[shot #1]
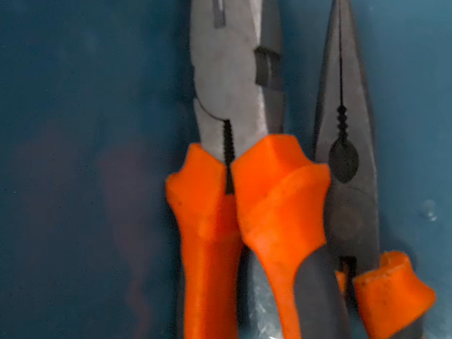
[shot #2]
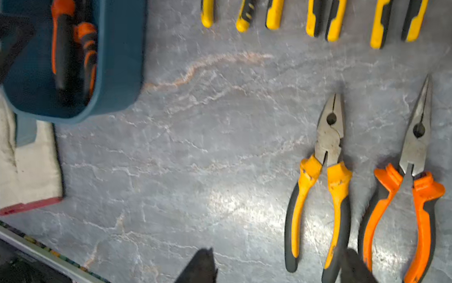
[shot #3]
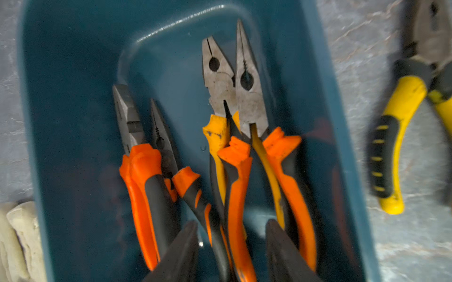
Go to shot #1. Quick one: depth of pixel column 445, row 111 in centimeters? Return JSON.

{"result_cm": 8.4}

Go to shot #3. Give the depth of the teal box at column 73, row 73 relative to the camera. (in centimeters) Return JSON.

{"result_cm": 11.6}

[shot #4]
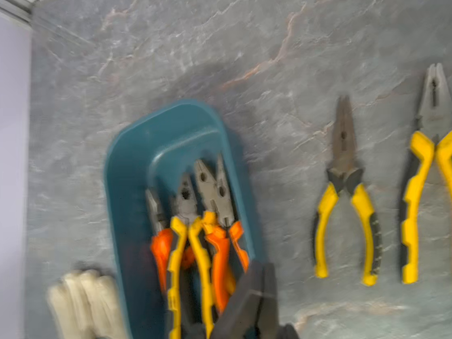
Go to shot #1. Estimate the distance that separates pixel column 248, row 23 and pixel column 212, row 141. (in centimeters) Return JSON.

{"result_cm": 2.7}

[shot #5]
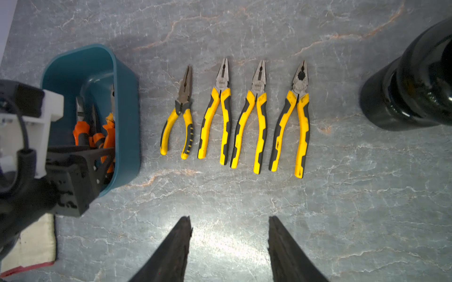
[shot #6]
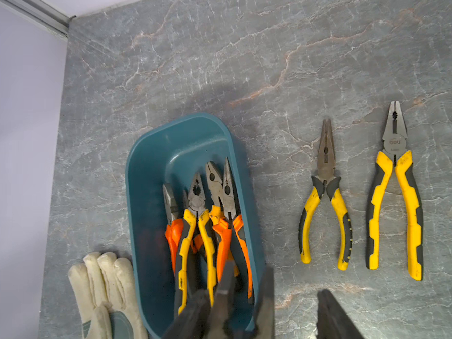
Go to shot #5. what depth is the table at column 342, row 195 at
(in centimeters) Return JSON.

{"result_cm": 24.1}

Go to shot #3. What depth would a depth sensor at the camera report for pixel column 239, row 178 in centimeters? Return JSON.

{"result_cm": 9.9}

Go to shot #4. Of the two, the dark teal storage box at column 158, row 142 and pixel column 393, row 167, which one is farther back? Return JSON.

{"result": "dark teal storage box at column 158, row 142"}

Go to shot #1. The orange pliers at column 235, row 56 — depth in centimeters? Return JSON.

{"result_cm": 8.5}

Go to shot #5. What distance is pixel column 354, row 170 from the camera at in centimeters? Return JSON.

{"result_cm": 24.1}

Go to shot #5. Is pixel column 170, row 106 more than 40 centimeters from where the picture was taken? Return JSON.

{"result": false}

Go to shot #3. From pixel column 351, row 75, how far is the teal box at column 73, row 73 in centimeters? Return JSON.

{"result_cm": 20.6}

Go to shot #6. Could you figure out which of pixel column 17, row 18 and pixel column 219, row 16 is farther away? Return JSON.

{"result": "pixel column 17, row 18"}

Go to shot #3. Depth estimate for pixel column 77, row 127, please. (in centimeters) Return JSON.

{"result_cm": 11.3}

